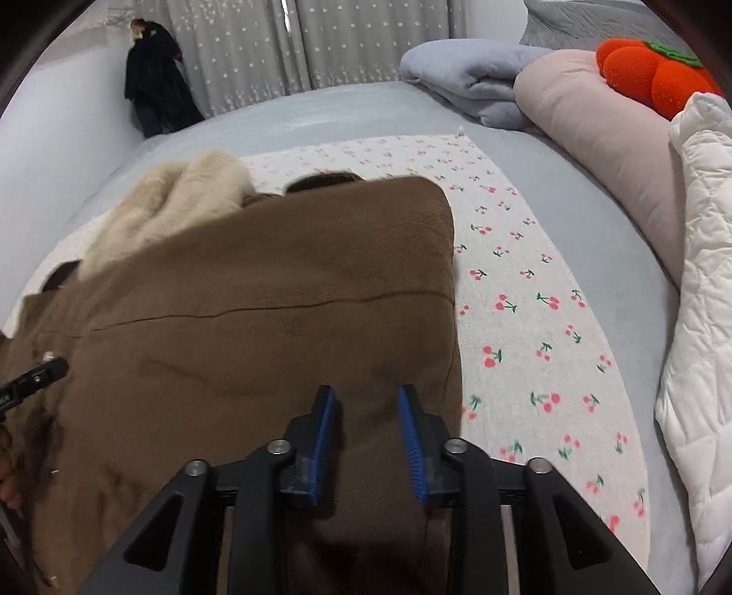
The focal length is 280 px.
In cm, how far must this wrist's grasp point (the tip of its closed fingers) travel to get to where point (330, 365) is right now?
2.6

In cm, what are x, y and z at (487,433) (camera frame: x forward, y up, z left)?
(13.2, -6.0, -6.3)

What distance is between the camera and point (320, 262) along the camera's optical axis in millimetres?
165

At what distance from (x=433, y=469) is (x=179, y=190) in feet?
1.135

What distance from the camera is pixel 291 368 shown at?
0.138 m

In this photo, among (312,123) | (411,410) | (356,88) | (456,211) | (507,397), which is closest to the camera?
(411,410)

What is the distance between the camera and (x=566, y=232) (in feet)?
0.741

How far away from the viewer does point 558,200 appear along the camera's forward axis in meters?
0.264

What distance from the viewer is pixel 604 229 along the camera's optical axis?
0.229m

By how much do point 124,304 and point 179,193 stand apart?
139mm

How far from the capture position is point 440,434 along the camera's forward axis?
0.089m

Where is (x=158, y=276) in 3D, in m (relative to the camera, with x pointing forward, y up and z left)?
(0.187, 0.036, 0.176)

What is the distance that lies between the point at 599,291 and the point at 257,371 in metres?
0.261

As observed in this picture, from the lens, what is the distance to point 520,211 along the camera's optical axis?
247 millimetres

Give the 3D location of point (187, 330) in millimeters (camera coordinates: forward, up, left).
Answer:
(157, -7, 117)

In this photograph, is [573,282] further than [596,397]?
Yes

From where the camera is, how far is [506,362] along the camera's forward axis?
15.5cm

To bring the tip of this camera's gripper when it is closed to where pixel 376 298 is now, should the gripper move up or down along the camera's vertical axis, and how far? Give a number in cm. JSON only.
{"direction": "up", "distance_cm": 4.8}

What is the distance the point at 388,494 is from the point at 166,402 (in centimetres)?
13.4

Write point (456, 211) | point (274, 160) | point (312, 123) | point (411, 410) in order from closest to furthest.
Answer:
point (411, 410) → point (456, 211) → point (274, 160) → point (312, 123)

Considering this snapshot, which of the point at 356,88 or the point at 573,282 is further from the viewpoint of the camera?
the point at 356,88

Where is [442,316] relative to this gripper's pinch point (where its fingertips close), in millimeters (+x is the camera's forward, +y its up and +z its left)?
(14, 38, -37)

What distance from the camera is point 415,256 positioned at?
0.158 metres

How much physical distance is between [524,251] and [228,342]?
0.761 ft

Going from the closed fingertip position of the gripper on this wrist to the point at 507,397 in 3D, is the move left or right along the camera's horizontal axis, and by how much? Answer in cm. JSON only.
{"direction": "right", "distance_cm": 7.7}

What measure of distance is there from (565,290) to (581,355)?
58 millimetres

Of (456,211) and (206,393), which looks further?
(456,211)
